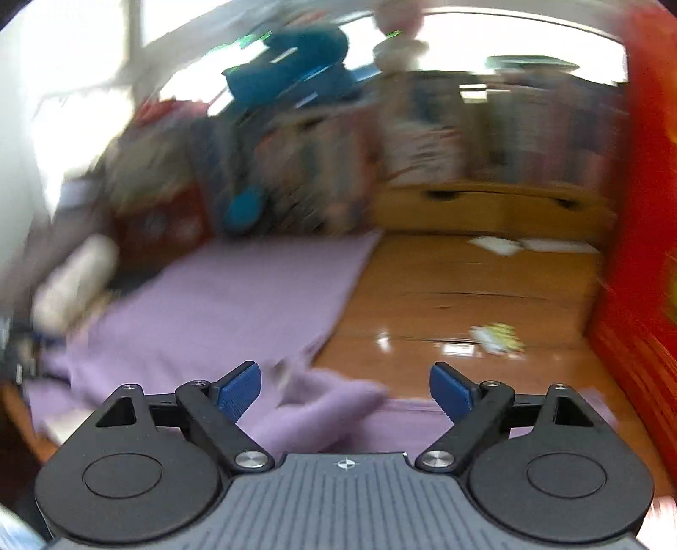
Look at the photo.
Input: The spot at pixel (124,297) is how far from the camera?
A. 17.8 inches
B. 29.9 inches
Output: A. 17.8 inches
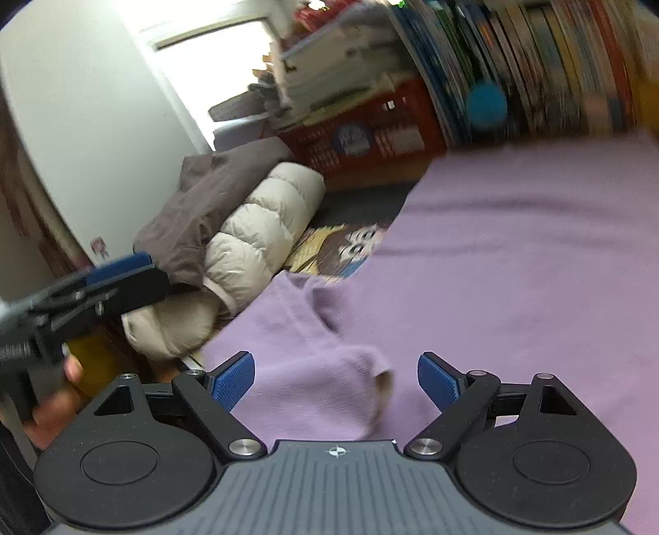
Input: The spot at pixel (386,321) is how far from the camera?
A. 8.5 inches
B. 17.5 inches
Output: A. 8.5 inches
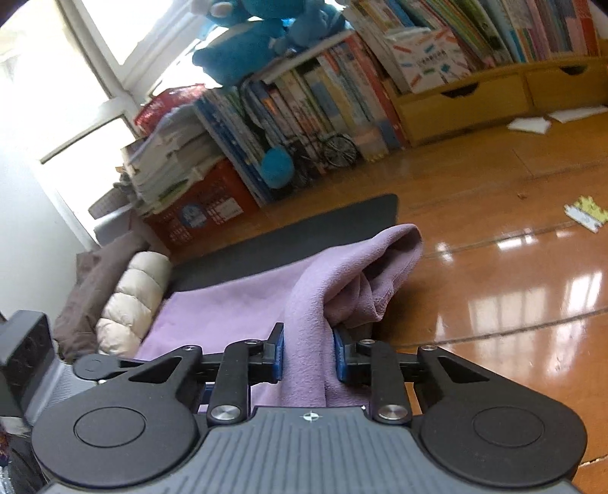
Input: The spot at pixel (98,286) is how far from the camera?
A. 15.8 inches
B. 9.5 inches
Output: A. 15.8 inches
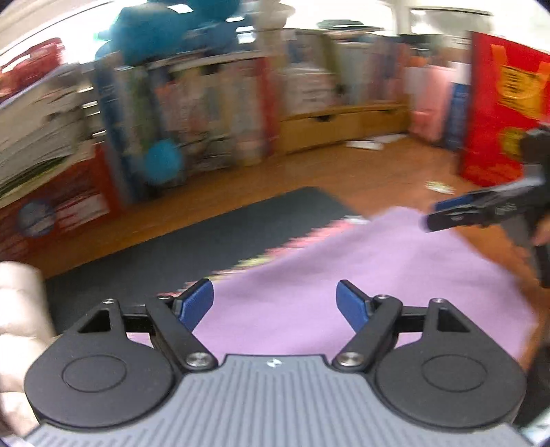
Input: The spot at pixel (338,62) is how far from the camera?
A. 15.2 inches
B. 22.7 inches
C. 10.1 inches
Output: B. 22.7 inches
